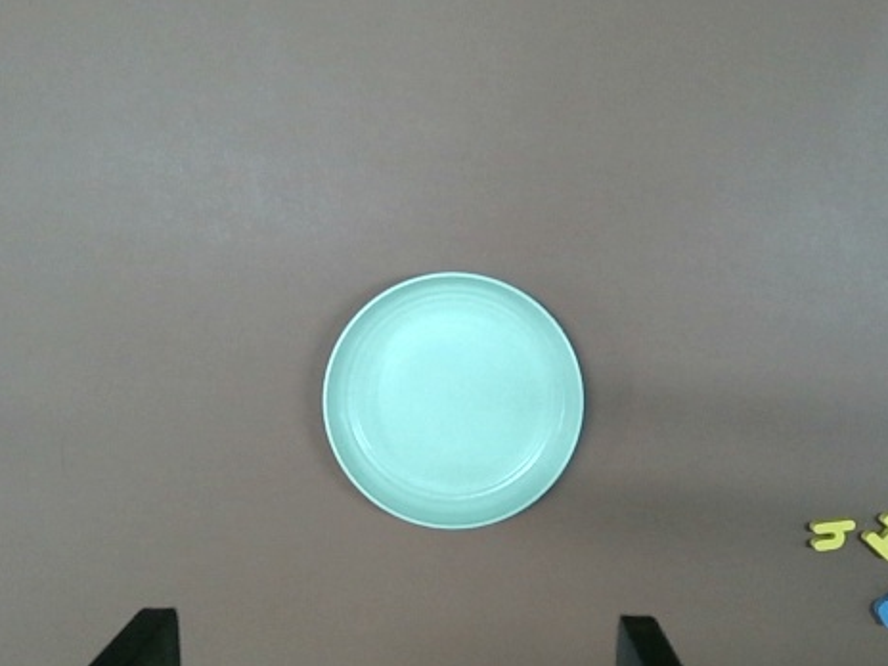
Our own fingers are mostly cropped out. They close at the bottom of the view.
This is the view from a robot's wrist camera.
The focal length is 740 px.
(1) After going 1 m forward, am I still short of the green plate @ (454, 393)?
Solution: No
(2) Would the tool's pointing direction hit within 0.04 m of the green plate?
Solution: Yes
